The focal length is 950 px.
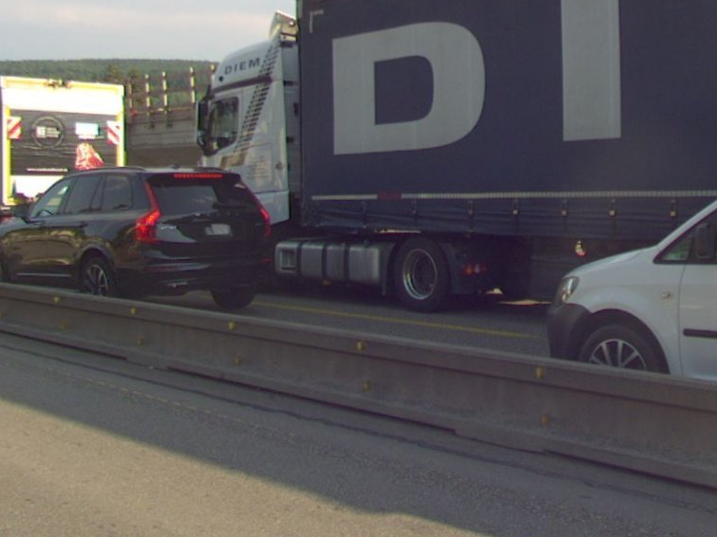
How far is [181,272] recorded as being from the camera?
34.0 ft

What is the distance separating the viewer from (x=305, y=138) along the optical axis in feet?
44.4

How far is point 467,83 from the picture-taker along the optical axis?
10.5m

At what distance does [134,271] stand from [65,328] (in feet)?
3.64

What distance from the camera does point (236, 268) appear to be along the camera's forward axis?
1068 cm

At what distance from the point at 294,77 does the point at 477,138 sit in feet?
13.1

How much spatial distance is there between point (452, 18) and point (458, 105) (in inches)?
38.3

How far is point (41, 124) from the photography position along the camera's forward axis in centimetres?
2036

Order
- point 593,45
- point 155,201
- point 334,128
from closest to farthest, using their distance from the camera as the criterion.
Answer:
point 593,45 → point 155,201 → point 334,128

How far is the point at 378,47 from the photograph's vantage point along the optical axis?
37.8ft

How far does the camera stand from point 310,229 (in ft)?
46.9

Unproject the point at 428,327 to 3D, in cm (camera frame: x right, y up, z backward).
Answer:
(77, -61, -1023)

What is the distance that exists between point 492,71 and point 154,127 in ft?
74.3

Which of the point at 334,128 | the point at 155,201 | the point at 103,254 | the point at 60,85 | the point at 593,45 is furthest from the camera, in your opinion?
the point at 60,85

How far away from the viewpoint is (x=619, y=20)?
352 inches

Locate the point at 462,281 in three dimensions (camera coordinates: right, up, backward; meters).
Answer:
(1.20, -0.14, -10.67)

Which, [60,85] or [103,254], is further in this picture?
[60,85]

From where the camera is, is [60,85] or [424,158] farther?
[60,85]

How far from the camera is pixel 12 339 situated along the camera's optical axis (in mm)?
10444

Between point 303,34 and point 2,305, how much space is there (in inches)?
192

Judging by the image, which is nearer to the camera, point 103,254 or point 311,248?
point 103,254

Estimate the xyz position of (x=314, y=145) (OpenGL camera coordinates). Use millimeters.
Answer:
(-557, 1578, -12506)

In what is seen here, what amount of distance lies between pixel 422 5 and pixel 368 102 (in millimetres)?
1423
